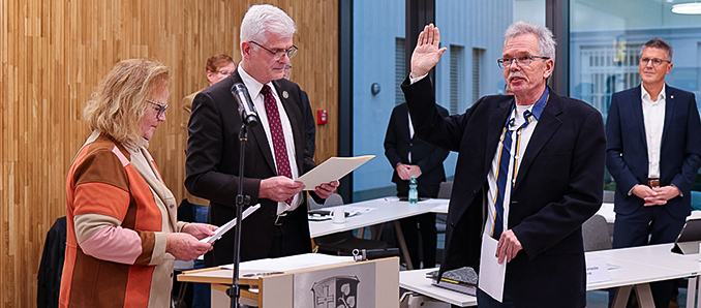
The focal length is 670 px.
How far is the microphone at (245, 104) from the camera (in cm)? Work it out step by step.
Edge pixels: (236, 82), (253, 126)
True span parallel to the image plane ≈ 13.8 cm
Span in the image = √((253 − 236)² + (126 − 82)²) = 47 px
Depth = focal length × true span ÷ span in the image = 670 × 13.8 ÷ 47 = 196.7 cm
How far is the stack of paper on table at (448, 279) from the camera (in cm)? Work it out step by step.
Edge pixels: (425, 275), (476, 287)
True span parallel to the image plane ≈ 22.9 cm
Span in the image = √((476 − 425)² + (287 − 275)²) = 52 px
Depth = focal length × true span ÷ span in the image = 670 × 22.9 ÷ 52 = 295.1 cm
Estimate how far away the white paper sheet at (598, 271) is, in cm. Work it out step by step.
Edge pixels: (599, 258), (599, 282)
True span parallel to the image plane ≈ 11.0 cm
Span in the image = 282 − 258 = 24 px
Depth = focal length × true span ÷ span in the image = 670 × 11.0 ÷ 24 = 307.1 cm
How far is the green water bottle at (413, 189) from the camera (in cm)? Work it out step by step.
Edge pixels: (413, 175), (413, 204)
True span parallel to the image plane ≈ 24.6 cm
Span in the image = 204 − 175 = 29 px
Depth = focal length × true span ÷ span in the image = 670 × 24.6 ÷ 29 = 568.3 cm
